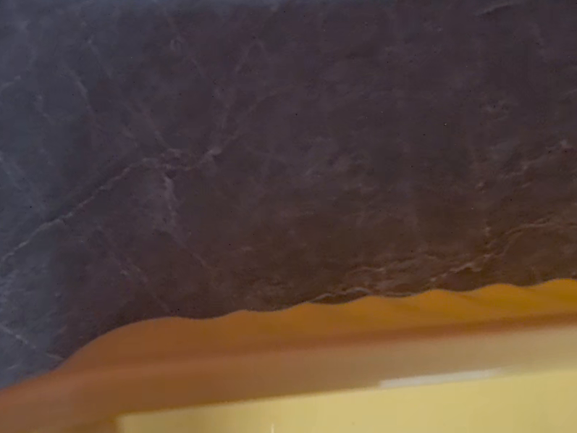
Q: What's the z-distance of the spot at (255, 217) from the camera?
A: 122 mm
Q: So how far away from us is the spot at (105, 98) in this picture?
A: 114 mm
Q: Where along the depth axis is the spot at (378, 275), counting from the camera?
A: 129 mm
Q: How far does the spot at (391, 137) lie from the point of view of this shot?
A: 126 mm
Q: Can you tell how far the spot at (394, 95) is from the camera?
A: 126 mm
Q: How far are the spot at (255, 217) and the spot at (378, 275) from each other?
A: 35 mm
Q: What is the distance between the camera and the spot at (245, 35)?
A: 119 mm
